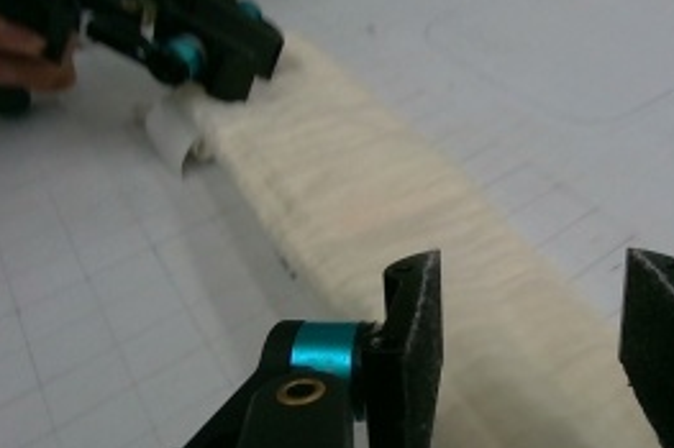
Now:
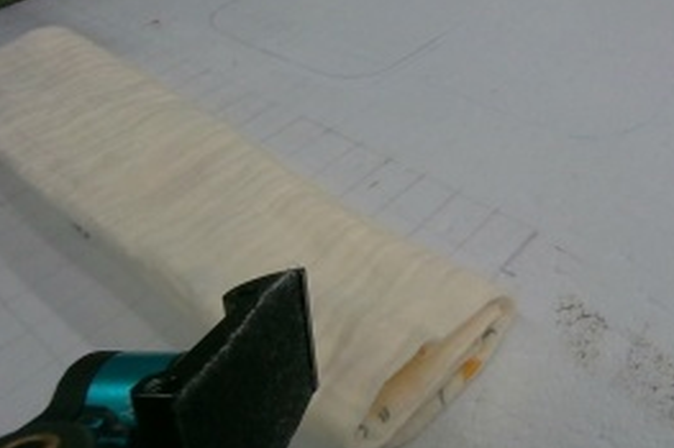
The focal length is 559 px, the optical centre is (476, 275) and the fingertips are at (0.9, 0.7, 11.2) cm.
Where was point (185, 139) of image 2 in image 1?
[414, 181]
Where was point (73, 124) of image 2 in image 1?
[294, 131]
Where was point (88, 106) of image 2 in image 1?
[312, 115]
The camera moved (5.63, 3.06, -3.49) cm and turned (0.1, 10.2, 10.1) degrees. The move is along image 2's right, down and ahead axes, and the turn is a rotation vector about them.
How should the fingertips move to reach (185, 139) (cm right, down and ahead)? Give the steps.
In image 1: (414, 181)
Lens distortion: small
With the camera's turn undone = (414, 181) rotated by (-0.1, -10.2, -10.1) degrees = (294, 200)
Disparity in x = 294 - 185 = 109 px
Pixels from centre = 294 - 476 = -182 px
Depth = (focal length × move right - pixels from centre × move ahead) / disparity = (559 × 5.63 - (-182) × (-3.49)) / 109 = (3147.17 - 635.18) / 109 = 2511.99 / 109 = 23.0 cm
Right of the camera = (x - centre x) × depth / focal length = (185 - 476) × 23.0 / 559 = -12.0 cm
Down from the camera = (y - centre y) × depth / focal length = (139 - 275) × 23.0 / 559 = -5.6 cm
Offset = (right, down, depth) - fingertips = (-12.0, -5.6, 23.0) - (0.9, 0.7, 11.2) = (-12.9, -6.3, 11.8) cm
Between the fingers? no
